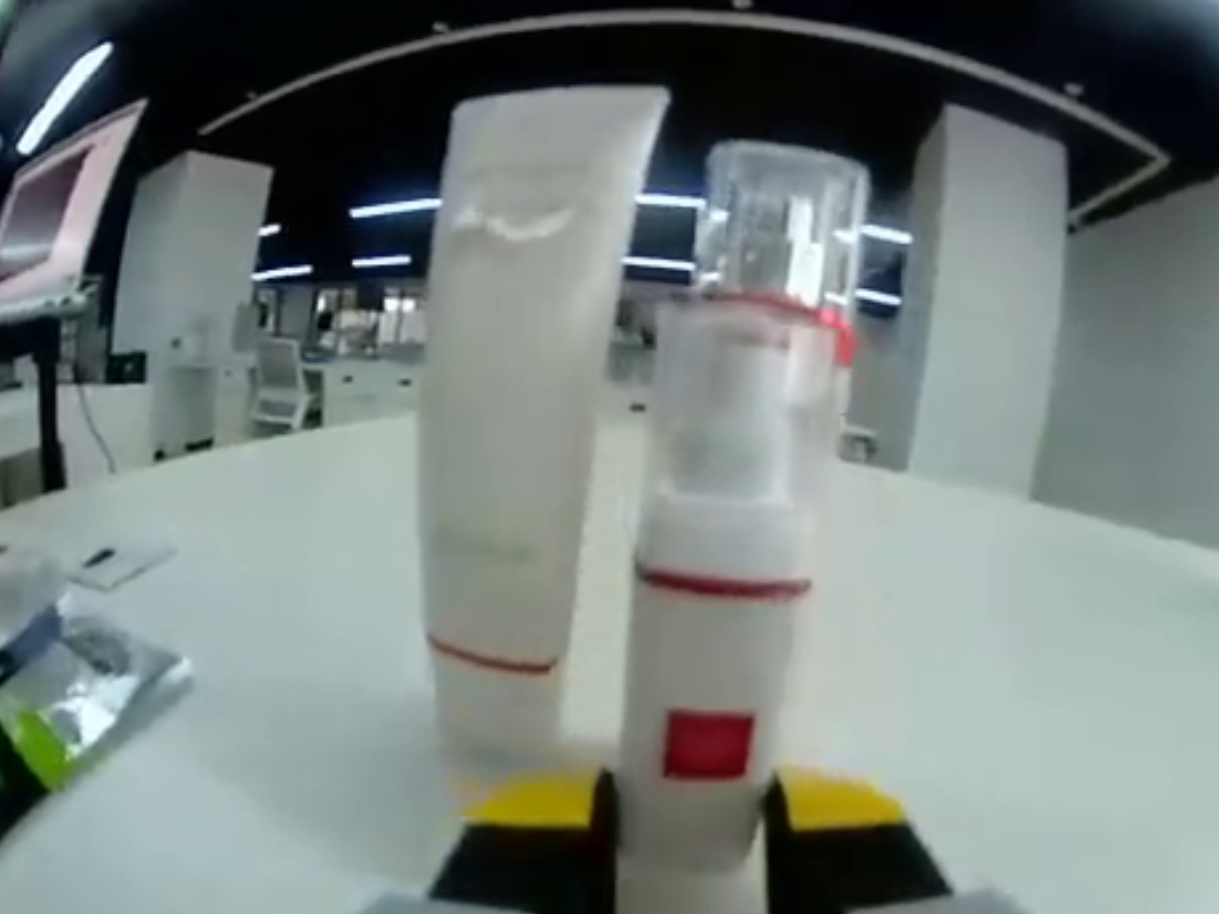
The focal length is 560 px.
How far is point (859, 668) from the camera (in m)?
0.23
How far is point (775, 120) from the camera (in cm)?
278.8
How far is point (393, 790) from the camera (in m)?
0.12
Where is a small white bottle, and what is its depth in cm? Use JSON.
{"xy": [753, 353], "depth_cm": 8.4}
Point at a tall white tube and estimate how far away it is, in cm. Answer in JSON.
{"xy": [547, 162], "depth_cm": 11.0}
